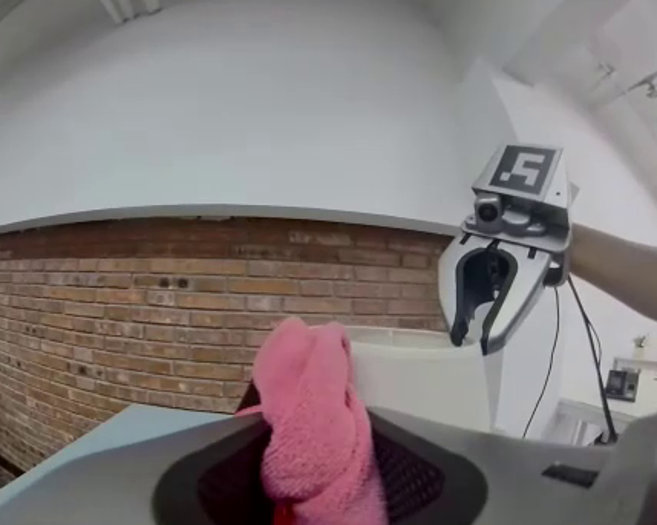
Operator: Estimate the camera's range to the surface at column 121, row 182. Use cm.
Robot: ~57.7 centimeters
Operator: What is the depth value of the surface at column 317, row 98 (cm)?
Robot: ~75.1 centimeters
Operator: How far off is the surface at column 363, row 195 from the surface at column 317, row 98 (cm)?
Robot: ~40.6 centimeters
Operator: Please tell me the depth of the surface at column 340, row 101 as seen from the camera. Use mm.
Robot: ~765 millimeters
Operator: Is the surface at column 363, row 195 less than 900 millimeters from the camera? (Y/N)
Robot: Y
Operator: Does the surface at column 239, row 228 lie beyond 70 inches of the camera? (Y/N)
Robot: N
